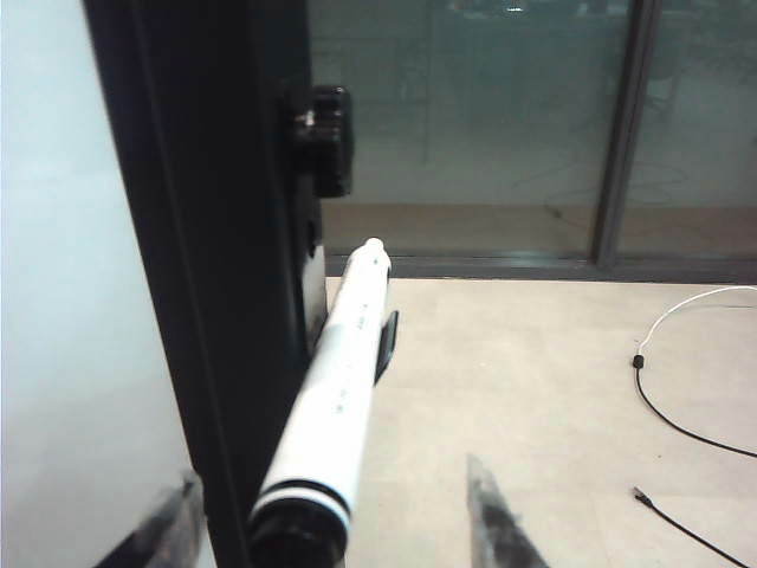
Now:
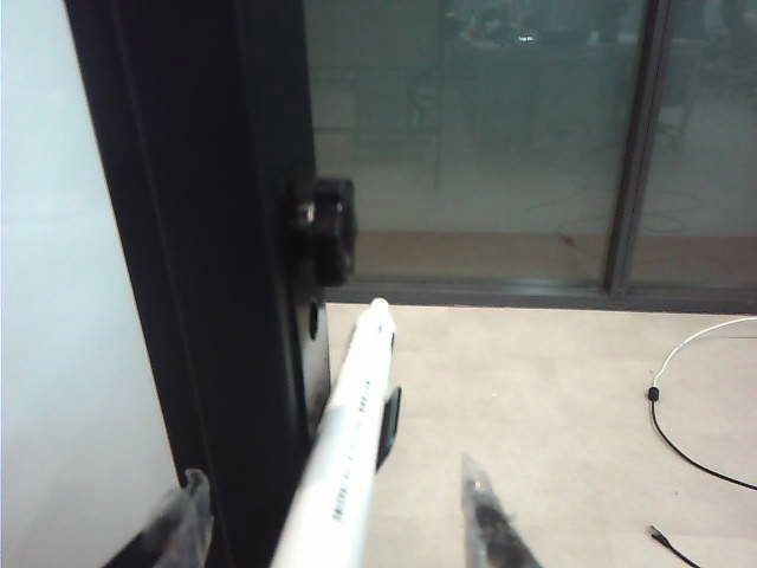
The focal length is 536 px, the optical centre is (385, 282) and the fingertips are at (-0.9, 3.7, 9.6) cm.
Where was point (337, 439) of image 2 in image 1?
[337, 350]
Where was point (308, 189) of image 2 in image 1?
[306, 99]
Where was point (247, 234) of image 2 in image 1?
[247, 139]
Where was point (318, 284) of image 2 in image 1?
[317, 197]
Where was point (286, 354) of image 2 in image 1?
[286, 269]
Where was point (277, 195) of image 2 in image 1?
[276, 101]
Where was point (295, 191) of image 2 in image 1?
[292, 103]
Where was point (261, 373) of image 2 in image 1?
[262, 286]
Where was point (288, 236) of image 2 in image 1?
[287, 146]
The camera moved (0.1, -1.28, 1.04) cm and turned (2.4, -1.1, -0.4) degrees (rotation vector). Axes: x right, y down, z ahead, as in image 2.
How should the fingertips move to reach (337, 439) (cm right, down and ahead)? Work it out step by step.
Same point in image 1: (337, 350)
Lens distortion: small
With the camera's turn undone = (337, 350) rotated by (-2.4, 1.1, 0.4) degrees = (347, 373)
Parallax in y = 373 - 439 = -66 px
Pixels from centre = 373 - 282 = 91 px
Depth = (focal length * move down - pixels from centre * move ahead) / parallax = (536 * (-1.28) - 91 * 1.04) / (-66) = (-686.08 - 94.64) / (-66) = -780.72 / (-66) = 11.8 cm
Right of the camera = (x - centre x) * depth / focal length = (337 - 385) * 11.8 / 536 = -1.1 cm
Down from the camera = (y - centre y) * depth / focal length = (439 - 282) * 11.8 / 536 = 3.5 cm
From the fingertips = (right, down, depth) - fingertips = (-1.1, 3.5, 11.8) - (-0.9, 3.7, 9.6) = (-0.2, -0.2, 2.2) cm
If I closed now, would that point be between the fingertips? no
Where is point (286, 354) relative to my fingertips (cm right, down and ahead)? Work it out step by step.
Same point in image 1: (286, 269)
Lens distortion: small
With the camera's turn undone = (286, 269) rotated by (-2.4, 1.1, 0.4) degrees = (297, 291)
Parallax in y = 291 - 354 = -63 px
Pixels from centre = 291 - 282 = 9 px
Depth = (focal length * move down - pixels from centre * move ahead) / parallax = (536 * (-1.28) - 9 * 1.04) / (-63) = (-686.08 - 9.36) / (-63) = -695.44 / (-63) = 11.0 cm
Right of the camera = (x - centre x) * depth / focal length = (286 - 385) * 11.0 / 536 = -2.0 cm
Down from the camera = (y - centre y) * depth / focal length = (354 - 282) * 11.0 / 536 = 1.5 cm
From the fingertips = (right, down, depth) - fingertips = (-2.0, 1.5, 11.0) - (-0.9, 3.7, 9.6) = (-1.1, -2.2, 1.4) cm
If I closed now, would that point be between the fingertips? no
